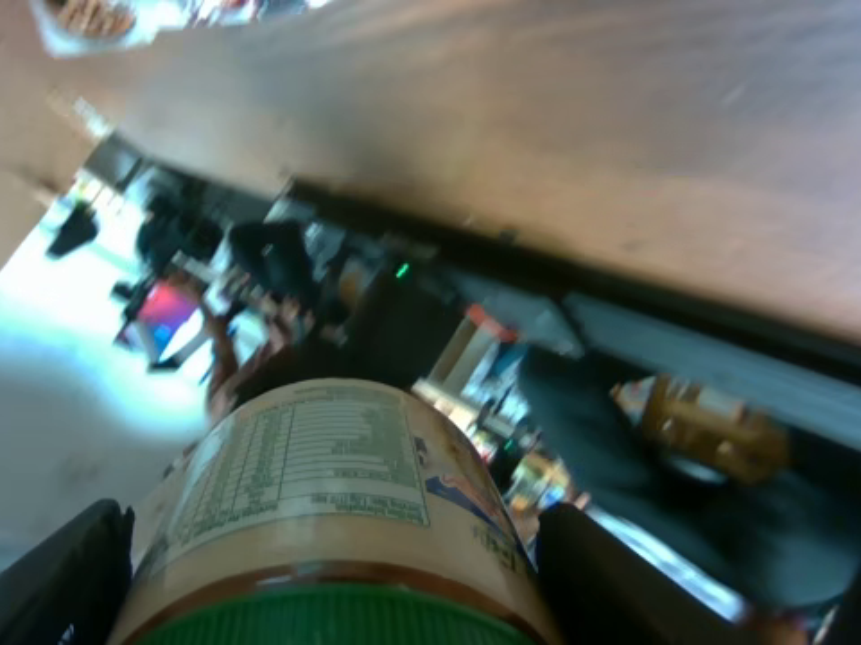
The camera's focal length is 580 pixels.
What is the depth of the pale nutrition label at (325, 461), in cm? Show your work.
Physical span ≈ 3.3 cm
Edge pixels: (198, 479), (413, 450)
Span in the image = √((413 - 198)² + (479 - 450)²) = 217 px
Distance from the camera = focal length × physical span / span in the image = 580 × 3.3 / 217 = 8.8 cm
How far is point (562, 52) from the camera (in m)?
0.17
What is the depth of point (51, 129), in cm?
72.7
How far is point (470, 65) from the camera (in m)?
0.20
